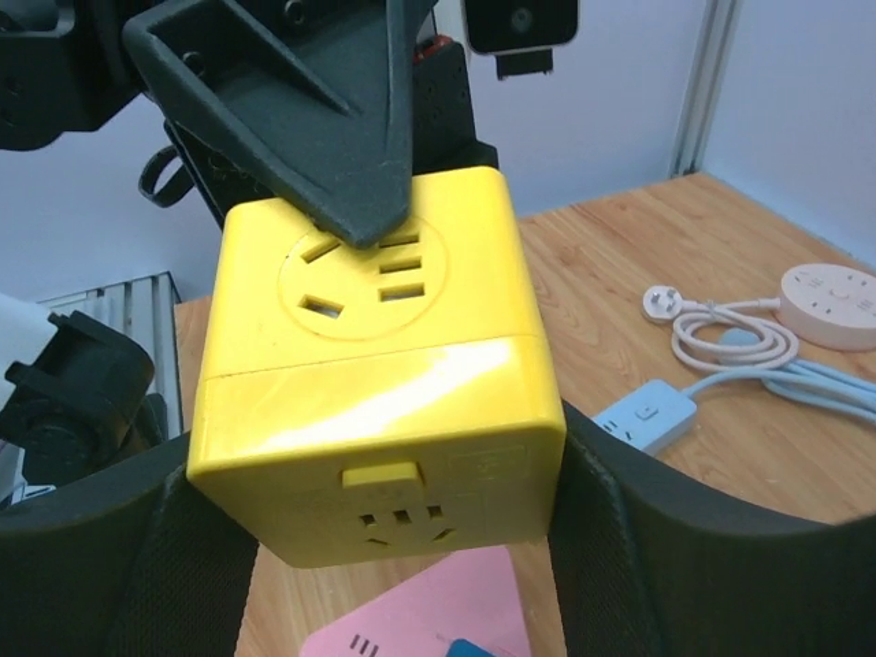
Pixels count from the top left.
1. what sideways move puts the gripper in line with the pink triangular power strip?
For the pink triangular power strip: 2.2 cm right.
